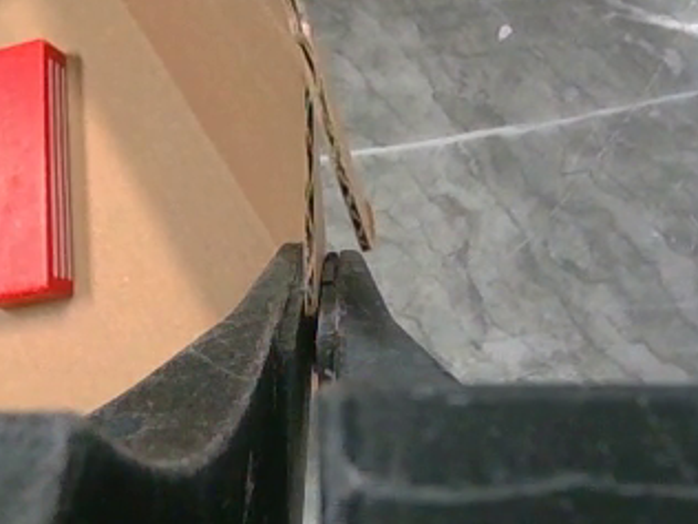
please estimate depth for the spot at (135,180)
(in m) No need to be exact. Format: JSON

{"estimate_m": 0.29}

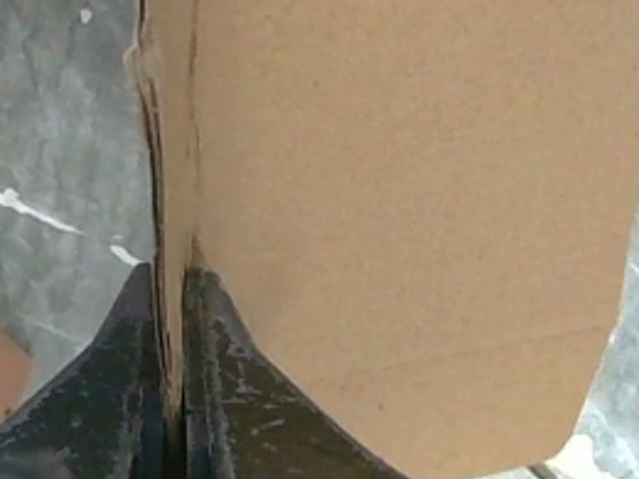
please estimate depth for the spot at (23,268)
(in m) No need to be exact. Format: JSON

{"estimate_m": 0.33}

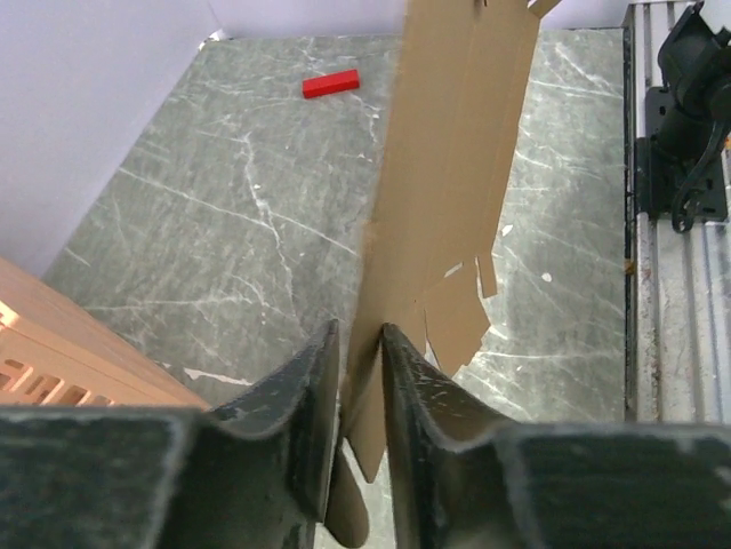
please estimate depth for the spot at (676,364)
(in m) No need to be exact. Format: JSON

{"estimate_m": 0.39}

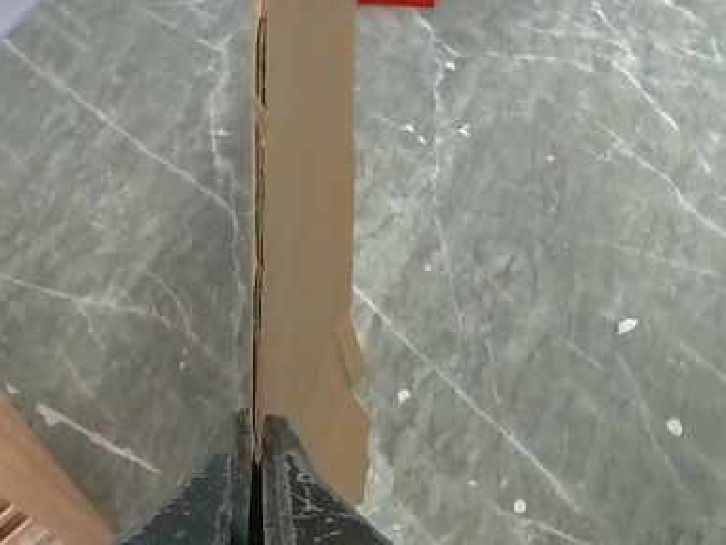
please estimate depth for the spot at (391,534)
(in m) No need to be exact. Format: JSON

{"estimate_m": 0.42}

